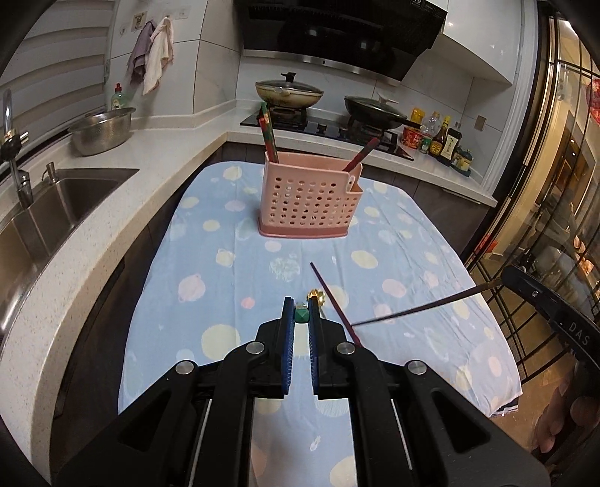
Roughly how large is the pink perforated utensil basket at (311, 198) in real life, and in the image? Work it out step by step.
Real size ≈ 15.9 cm
Edges: (307, 238), (316, 155)
Apparent size = √((316 − 307)² + (238 − 155)²) = 83 px
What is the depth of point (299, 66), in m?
1.013
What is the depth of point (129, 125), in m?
0.556
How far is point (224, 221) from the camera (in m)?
0.431
